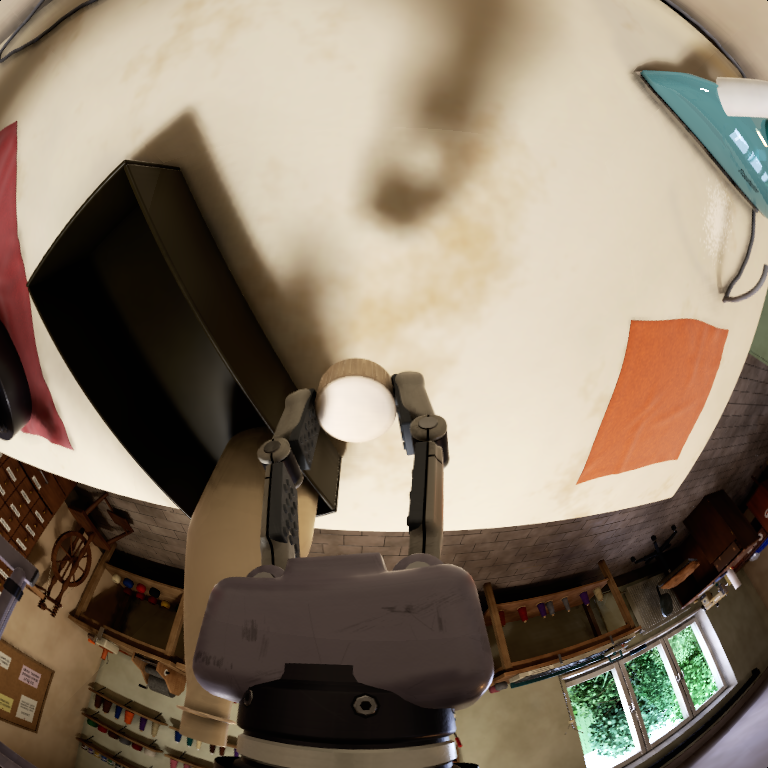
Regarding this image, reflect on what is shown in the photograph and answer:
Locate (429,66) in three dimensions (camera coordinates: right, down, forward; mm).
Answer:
(33, -227, 154)

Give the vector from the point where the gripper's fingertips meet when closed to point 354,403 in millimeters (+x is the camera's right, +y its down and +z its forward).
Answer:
(0, -5, 2)

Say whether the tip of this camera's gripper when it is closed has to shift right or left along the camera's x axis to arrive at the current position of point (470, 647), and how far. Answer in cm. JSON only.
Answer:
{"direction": "right", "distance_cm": 2.5}

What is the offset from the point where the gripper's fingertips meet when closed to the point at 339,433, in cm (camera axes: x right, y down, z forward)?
(-0.7, 0.8, 0.9)

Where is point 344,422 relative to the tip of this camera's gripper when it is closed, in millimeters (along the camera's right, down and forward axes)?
(-5, 3, 6)

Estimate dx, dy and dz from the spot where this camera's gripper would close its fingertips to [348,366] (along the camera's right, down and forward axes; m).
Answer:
(-0.003, -0.020, 0.003)

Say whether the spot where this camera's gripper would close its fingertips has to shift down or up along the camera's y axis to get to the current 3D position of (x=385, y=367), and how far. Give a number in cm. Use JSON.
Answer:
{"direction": "up", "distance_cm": 2.6}

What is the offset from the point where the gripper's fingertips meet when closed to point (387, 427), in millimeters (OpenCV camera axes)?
(13, 6, 8)

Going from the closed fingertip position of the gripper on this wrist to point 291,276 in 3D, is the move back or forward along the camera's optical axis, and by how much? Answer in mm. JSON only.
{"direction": "forward", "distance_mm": 101}

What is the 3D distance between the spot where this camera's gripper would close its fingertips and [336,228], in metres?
0.153

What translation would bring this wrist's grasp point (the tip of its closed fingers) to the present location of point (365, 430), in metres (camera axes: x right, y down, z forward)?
(0.004, 0.007, 0.009)

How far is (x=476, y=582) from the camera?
82.94 inches

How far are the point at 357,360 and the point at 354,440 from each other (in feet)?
0.113

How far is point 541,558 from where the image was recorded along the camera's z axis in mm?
2018

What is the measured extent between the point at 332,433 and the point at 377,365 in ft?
0.114

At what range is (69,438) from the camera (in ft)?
0.980

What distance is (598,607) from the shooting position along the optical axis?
7.270 feet

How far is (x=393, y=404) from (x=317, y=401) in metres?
0.031

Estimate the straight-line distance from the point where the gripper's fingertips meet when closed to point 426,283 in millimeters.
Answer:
146

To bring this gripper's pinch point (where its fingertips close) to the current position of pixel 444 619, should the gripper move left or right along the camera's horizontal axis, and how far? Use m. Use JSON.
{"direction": "right", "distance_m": 0.021}
